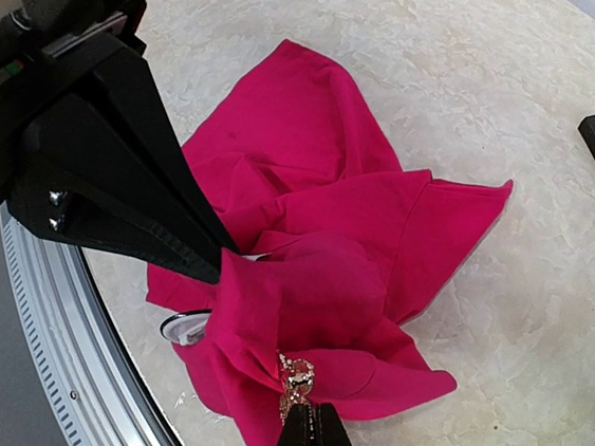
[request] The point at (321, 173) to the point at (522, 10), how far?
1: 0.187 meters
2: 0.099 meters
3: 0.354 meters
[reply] 3
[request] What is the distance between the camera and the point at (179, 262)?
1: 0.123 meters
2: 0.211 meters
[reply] 1
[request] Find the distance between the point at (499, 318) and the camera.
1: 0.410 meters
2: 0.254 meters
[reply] 2
